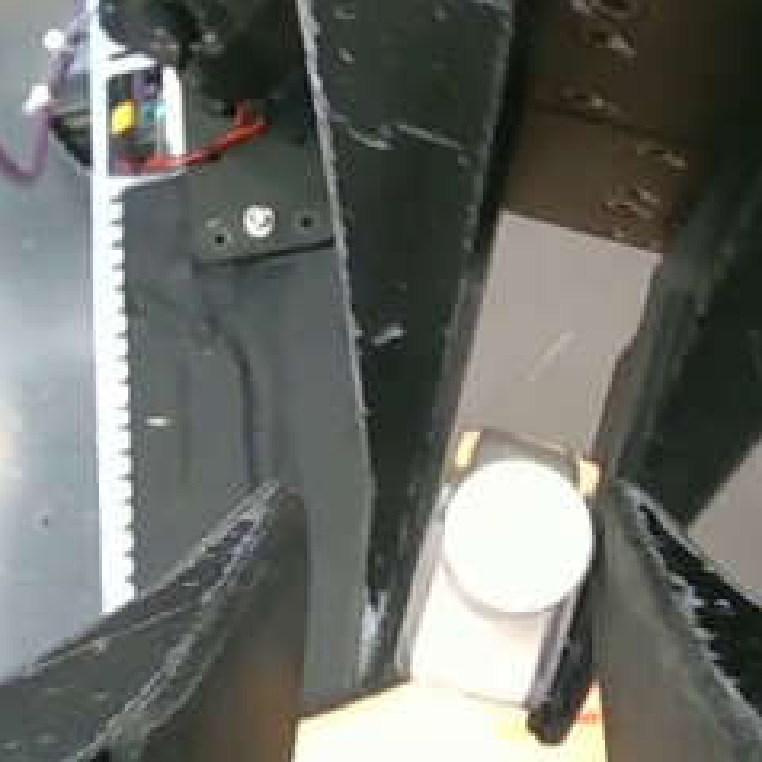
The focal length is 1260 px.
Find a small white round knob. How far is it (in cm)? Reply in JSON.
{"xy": [517, 529], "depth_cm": 13.3}
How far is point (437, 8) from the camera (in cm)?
11.6
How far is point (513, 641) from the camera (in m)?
0.162
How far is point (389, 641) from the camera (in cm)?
18.0
